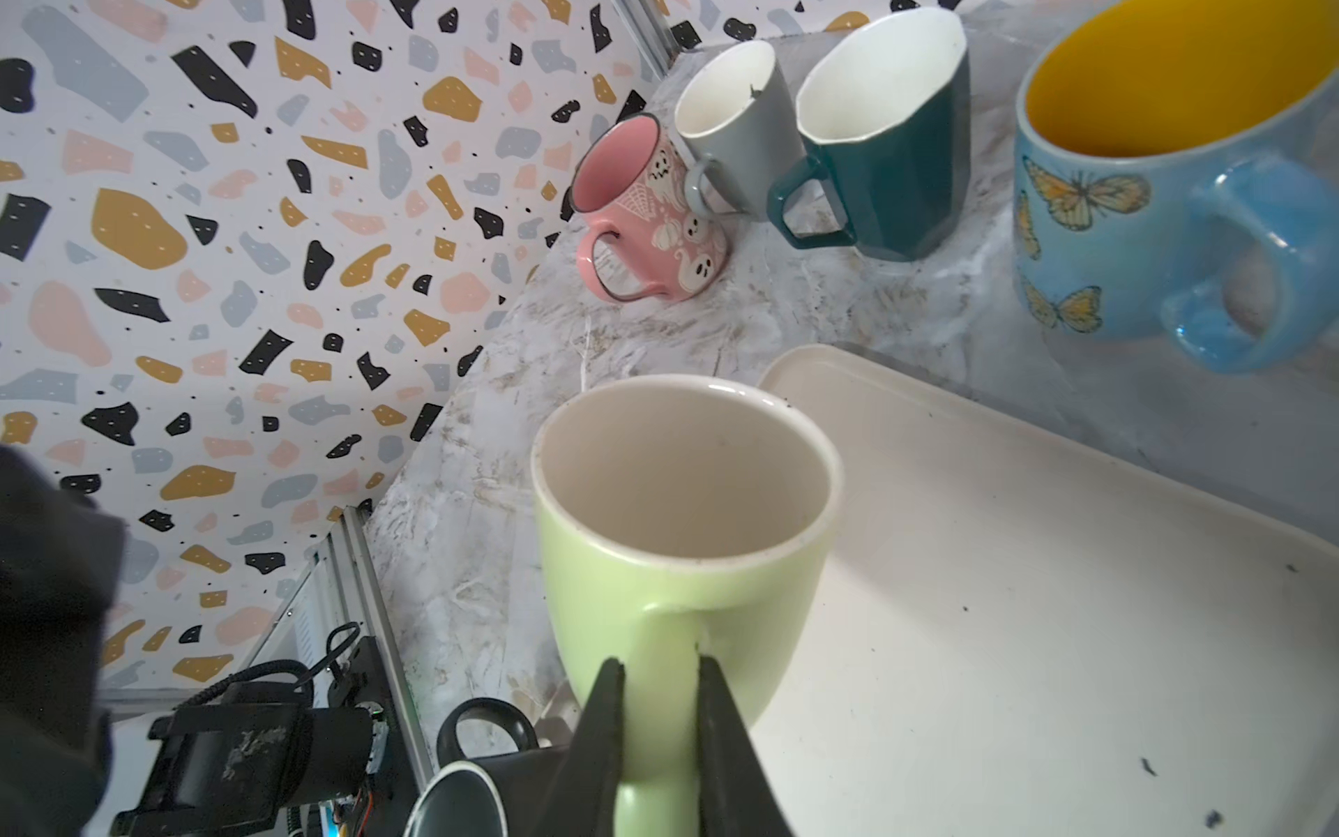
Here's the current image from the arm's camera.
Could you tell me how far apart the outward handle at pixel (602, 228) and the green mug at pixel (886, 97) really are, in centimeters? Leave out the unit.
19.5
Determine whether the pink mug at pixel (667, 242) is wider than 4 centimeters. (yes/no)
Yes.
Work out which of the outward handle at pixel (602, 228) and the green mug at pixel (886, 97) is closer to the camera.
green mug
